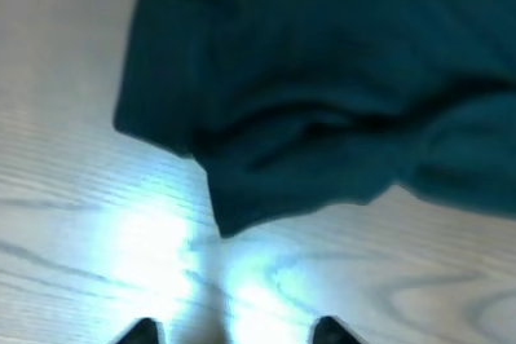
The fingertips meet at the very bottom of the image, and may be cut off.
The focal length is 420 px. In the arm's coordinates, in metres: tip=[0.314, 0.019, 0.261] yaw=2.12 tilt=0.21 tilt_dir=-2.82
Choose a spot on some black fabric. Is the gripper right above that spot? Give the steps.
Black fabric: at (344, 75)
Where the gripper would land: (221, 151)
Offset right in the picture ≈ 0.101 m
Offset up in the picture ≈ 0.063 m
Picture right, in the arm's axes = (cos(yaw), sin(yaw)) = (cos(2.12), sin(2.12)) = (-0.522, 0.853)
Picture up, in the arm's axes = (-sin(yaw), cos(yaw)) = (-0.853, -0.522)
Move = offset right * picture right + offset up * picture up = 0.101 * (-0.522, 0.853) + 0.063 * (-0.853, -0.522) = (-0.106, 0.053) m
Target = tip + move = (0.314, 0.019) + (-0.106, 0.053) = (0.208, 0.072) m
Distance to move = sqrt((-0.106)^2 + 0.053^2) = 0.119 m
Lined up (within 0.02 m)? 0.119 >= 0.02, so no
